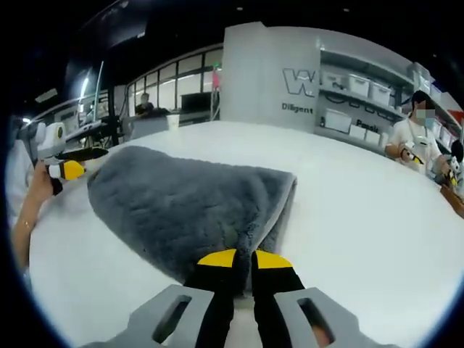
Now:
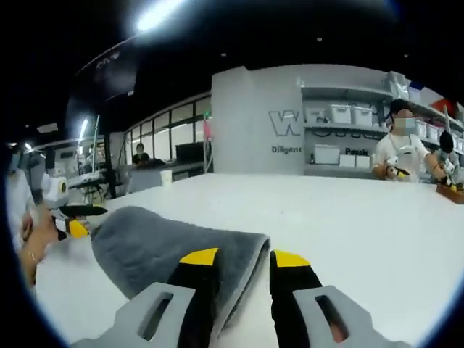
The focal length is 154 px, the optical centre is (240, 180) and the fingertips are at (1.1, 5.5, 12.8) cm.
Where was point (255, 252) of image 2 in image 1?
[284, 192]
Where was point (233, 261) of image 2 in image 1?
[258, 199]
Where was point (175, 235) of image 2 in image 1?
[187, 174]
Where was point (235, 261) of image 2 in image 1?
[261, 200]
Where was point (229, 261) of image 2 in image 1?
[253, 199]
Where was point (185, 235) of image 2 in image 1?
[200, 173]
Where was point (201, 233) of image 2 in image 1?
[219, 169]
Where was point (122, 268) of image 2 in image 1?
[127, 213]
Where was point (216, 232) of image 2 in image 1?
[236, 168]
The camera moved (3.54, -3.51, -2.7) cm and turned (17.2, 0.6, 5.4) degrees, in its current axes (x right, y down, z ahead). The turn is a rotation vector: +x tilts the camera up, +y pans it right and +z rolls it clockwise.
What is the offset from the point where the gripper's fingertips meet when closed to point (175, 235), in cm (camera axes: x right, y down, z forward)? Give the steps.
Same point in image 1: (187, 174)
Lens distortion: too large to triangulate
Depth by eye ≈ 23.6 cm
Right of the camera ≈ -11.3 cm
Down from the camera ≈ 9.6 cm
From the fingertips = (right, down, depth) - fingertips = (-11.3, 9.6, 23.6) - (1.1, 5.5, 12.8) = (-12.4, 4.1, 10.8) cm
Would closing now pinch that exact spot? no
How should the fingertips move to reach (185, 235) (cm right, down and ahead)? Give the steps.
Same point in image 1: (200, 173)
Lens distortion: too large to triangulate
Depth by eye ≈ 23.7 cm
Right of the camera ≈ -9.4 cm
Down from the camera ≈ 9.4 cm
From the fingertips = (right, down, depth) - fingertips = (-9.4, 9.4, 23.7) - (1.1, 5.5, 12.8) = (-10.5, 3.9, 10.9) cm
Would closing now pinch that exact spot? no
